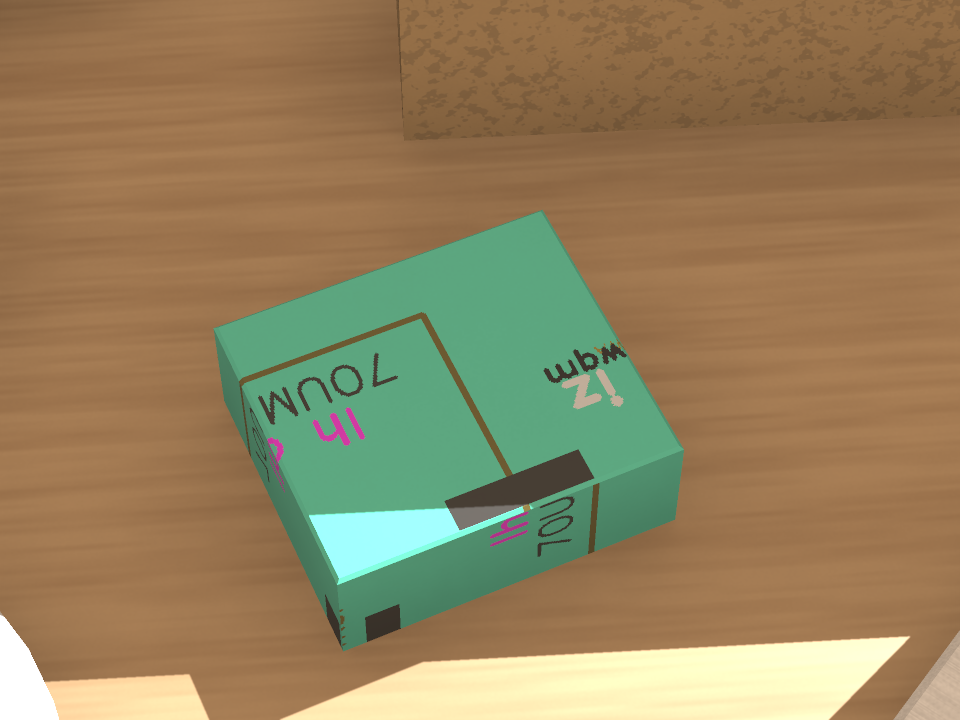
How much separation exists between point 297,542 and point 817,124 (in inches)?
6.69

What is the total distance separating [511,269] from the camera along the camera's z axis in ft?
1.780

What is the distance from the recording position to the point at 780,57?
0.584m

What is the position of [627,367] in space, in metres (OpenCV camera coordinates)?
(0.031, 0.002, 0.528)

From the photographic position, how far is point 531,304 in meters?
0.537

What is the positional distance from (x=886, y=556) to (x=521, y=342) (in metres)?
0.090

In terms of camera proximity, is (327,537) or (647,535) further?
(647,535)

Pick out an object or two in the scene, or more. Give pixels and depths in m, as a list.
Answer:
- box [447,427]: 0.520 m

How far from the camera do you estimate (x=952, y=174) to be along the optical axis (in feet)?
1.954

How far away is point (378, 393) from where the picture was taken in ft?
1.720

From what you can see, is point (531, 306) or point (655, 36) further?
point (655, 36)

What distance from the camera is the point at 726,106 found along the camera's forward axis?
598 mm

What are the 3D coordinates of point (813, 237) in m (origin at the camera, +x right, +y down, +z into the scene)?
(0.078, -0.028, 0.585)

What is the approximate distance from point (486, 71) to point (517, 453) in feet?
0.356

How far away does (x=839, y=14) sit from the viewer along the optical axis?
573 mm

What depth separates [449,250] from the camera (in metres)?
0.545

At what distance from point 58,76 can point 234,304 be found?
8.3cm

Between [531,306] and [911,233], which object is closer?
[531,306]
